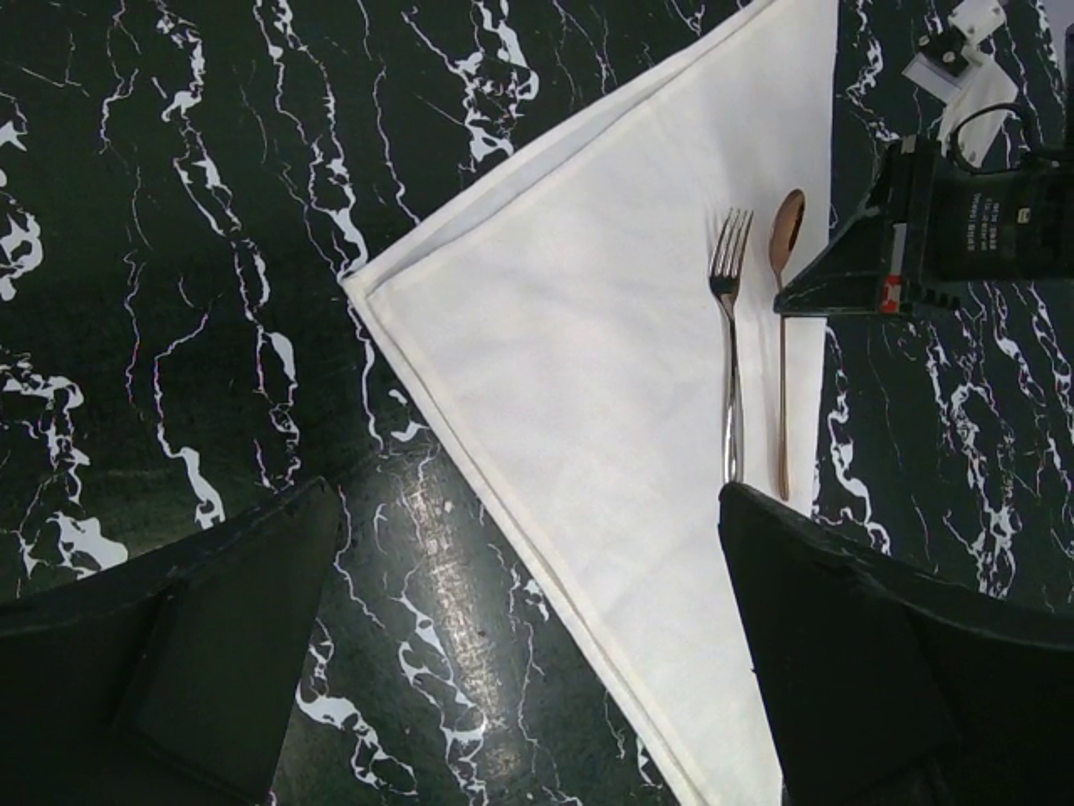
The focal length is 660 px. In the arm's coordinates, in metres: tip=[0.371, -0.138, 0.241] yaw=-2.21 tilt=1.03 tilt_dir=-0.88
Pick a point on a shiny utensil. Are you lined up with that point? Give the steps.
Shiny utensil: at (789, 217)
Going straight down, the gripper lands at: (376, 489)
Error right in the picture ≈ 0.275 m
Error up in the picture ≈ 0.195 m
Picture right, in the arm's axes = (cos(yaw), sin(yaw)) = (cos(-2.21), sin(-2.21)) = (-0.597, -0.803)
Picture up, in the arm's axes = (-sin(yaw), cos(yaw)) = (0.803, -0.597)
Move = error right × picture right + error up × picture up = 0.275 × (-0.597, -0.803) + 0.195 × (0.803, -0.597) = (-0.008, -0.337) m
New position = tip + move = (0.371, -0.138) + (-0.008, -0.337) = (0.363, -0.475) m
Length of the move = √((-0.008)² + (-0.337)²) = 0.337 m
Lined up (within 0.02 m)? 0.337 ≥ 0.02, so no
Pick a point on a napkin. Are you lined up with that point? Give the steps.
Napkin: at (546, 319)
Going straight down, the gripper lands at: (376, 489)
Error right in the picture ≈ 0.095 m
Error up in the picture ≈ 0.105 m
Picture right, in the arm's axes = (cos(yaw), sin(yaw)) = (cos(-2.21), sin(-2.21)) = (-0.597, -0.803)
Picture up, in the arm's axes = (-sin(yaw), cos(yaw)) = (0.803, -0.597)
Move = error right × picture right + error up × picture up = 0.095 × (-0.597, -0.803) + 0.105 × (0.803, -0.597) = (0.028, -0.139) m
New position = tip + move = (0.371, -0.138) + (0.028, -0.139) = (0.399, -0.277) m
Length of the move = √(0.028² + (-0.139)²) = 0.142 m
Lined up (within 0.02 m)? 0.142 ≥ 0.02, so no
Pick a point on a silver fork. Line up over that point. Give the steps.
Silver fork: at (725, 267)
Going straight down, the gripper lands at: (376, 489)
Error right in the picture ≈ 0.229 m
Error up in the picture ≈ 0.155 m
Picture right, in the arm's axes = (cos(yaw), sin(yaw)) = (cos(-2.21), sin(-2.21)) = (-0.597, -0.803)
Picture up, in the arm's axes = (-sin(yaw), cos(yaw)) = (0.803, -0.597)
Move = error right × picture right + error up × picture up = 0.229 × (-0.597, -0.803) + 0.155 × (0.803, -0.597) = (-0.012, -0.276) m
New position = tip + move = (0.371, -0.138) + (-0.012, -0.276) = (0.359, -0.414) m
Length of the move = √((-0.012)² + (-0.276)²) = 0.276 m
Lined up already (within 0.02 m)? 0.276 ≥ 0.02, so no
